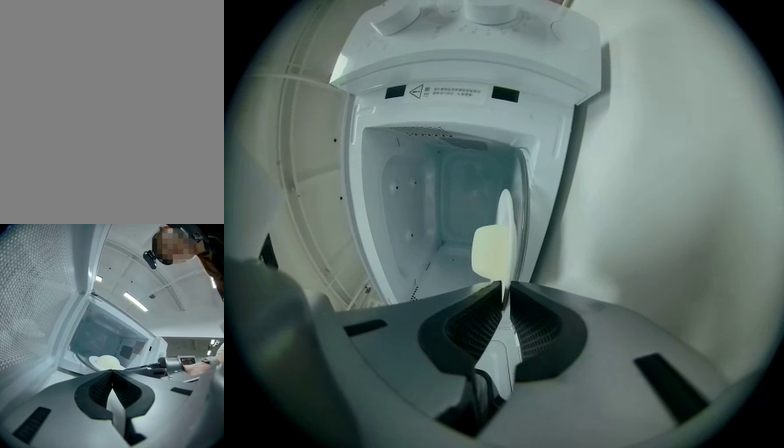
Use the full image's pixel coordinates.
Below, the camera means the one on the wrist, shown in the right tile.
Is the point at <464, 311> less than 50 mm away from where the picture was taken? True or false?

False.

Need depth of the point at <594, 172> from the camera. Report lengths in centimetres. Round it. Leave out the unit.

10

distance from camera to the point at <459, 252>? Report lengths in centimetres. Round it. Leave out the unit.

39

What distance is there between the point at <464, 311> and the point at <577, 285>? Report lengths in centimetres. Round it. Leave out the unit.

10

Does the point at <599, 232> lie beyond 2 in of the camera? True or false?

True.

